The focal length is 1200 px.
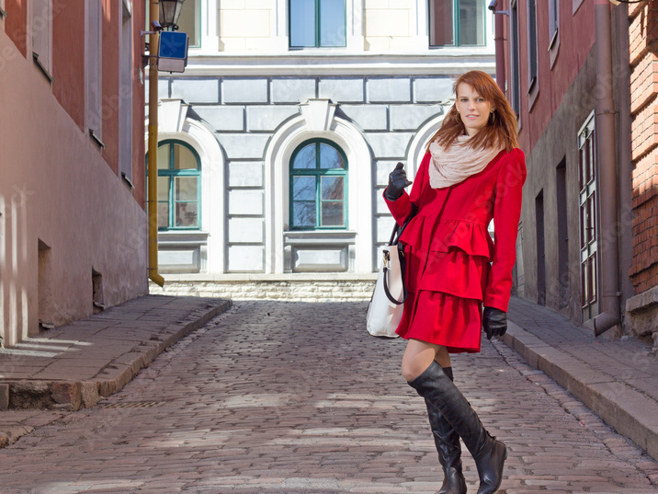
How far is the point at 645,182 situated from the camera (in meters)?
10.5

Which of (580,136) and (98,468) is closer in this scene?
(98,468)

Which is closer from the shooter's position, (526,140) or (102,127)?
(102,127)

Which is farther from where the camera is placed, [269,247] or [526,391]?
[269,247]

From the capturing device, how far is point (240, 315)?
17087 millimetres

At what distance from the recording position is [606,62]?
11411mm

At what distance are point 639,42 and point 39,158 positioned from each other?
5833 millimetres

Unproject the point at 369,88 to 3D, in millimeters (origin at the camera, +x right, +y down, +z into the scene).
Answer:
(817, -3155, 23901)

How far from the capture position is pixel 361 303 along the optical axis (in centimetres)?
1937

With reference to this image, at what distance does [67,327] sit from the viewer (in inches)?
504

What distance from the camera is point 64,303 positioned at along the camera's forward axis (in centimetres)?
1309

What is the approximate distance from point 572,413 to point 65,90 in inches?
311

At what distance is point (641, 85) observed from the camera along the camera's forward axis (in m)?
10.6

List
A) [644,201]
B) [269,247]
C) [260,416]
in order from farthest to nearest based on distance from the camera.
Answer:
[269,247] → [644,201] → [260,416]

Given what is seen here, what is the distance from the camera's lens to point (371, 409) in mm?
7798

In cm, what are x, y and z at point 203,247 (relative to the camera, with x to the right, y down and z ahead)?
(-247, 0, 2372)

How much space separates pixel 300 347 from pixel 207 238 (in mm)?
11710

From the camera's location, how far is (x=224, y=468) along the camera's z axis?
5.77 metres

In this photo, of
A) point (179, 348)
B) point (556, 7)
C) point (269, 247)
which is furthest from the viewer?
point (269, 247)

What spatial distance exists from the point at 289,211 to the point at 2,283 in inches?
541

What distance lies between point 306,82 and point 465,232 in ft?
64.1

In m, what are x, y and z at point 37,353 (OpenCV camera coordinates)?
(-2.51, 0.92, 10.41)

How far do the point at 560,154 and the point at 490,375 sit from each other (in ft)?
19.4
